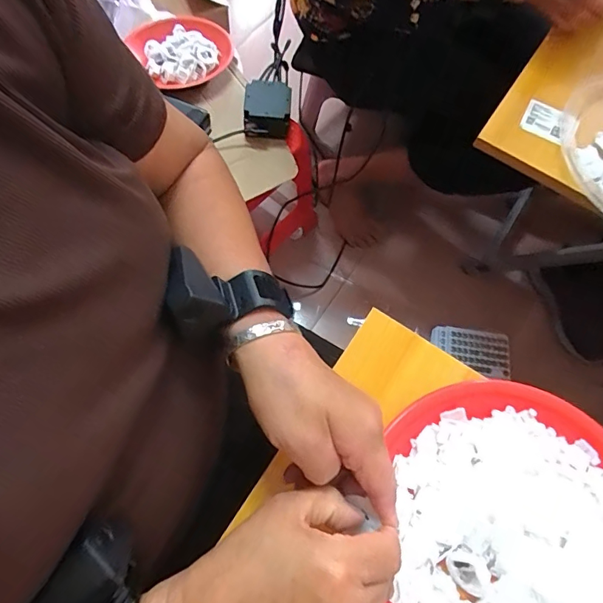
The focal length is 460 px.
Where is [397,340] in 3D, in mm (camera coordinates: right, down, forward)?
(86, 34, 407)

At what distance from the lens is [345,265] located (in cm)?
97.9

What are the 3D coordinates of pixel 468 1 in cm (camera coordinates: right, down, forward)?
(19.5, -35.0, 53.3)

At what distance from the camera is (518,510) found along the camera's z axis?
0.339 m

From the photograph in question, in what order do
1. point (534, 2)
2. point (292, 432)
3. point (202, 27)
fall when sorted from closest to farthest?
point (292, 432), point (534, 2), point (202, 27)

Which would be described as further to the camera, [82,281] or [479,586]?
[479,586]

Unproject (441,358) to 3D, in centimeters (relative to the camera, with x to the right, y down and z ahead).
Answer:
(12.2, 5.0, 40.0)

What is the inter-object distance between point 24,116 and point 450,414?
0.336 m

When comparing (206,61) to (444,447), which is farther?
(206,61)

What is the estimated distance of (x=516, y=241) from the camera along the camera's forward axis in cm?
108.2

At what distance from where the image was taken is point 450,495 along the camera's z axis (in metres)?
0.348

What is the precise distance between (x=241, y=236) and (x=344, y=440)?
0.171 metres

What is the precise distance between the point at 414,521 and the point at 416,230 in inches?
32.69

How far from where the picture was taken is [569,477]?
0.352 meters

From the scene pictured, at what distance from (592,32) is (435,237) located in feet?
1.774

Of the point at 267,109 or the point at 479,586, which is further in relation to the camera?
the point at 267,109

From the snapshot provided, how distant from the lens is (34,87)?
21.1cm

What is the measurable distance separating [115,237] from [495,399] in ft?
1.012

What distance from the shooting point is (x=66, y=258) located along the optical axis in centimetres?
21.3

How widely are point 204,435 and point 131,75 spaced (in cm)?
24.7

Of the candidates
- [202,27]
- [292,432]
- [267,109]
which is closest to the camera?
[292,432]

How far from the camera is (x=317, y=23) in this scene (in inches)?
26.96

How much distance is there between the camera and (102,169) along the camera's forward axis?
23.6 cm
